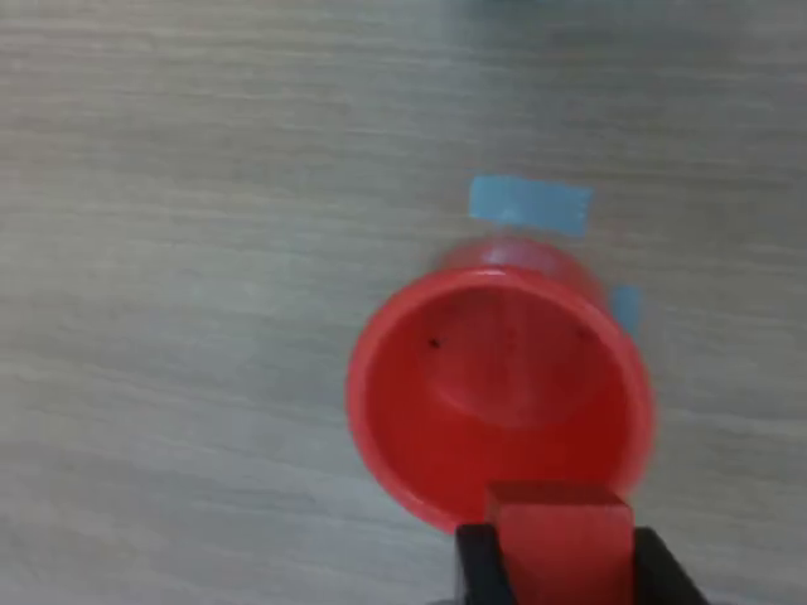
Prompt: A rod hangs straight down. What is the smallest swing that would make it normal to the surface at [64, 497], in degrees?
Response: 0 deg

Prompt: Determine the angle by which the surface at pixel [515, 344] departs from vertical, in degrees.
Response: 83 deg

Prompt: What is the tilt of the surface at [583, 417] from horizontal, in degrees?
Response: 82 deg

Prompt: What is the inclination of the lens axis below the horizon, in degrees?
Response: 68 deg

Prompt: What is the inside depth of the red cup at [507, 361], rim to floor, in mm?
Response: 65 mm

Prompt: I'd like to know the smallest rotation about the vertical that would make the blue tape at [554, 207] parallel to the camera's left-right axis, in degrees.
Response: 8 deg

